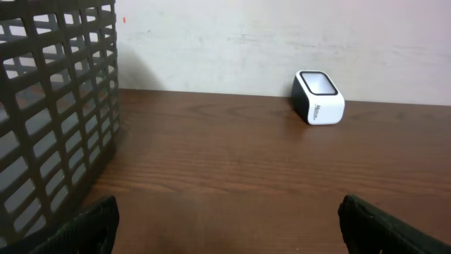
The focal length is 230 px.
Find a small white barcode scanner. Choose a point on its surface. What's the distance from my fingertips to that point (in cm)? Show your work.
Where the fingertips would meet: pixel (224, 208), depth ≈ 9.5 cm
Small white barcode scanner: pixel (318, 101), depth ≈ 47.7 cm
Forward = object depth − fingertip depth = 47.7 − 9.5 = 38.2 cm
Right of the fingertips ≈ 19.2 cm
Down from the fingertips ≈ -8.9 cm
Straight-line distance = √(forward² + right² + down²) = √(38.2² + 19.2² + (-8.9)²) = 43.7 cm
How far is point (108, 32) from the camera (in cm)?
29.0
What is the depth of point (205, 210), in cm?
29.6
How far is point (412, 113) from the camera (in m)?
0.612
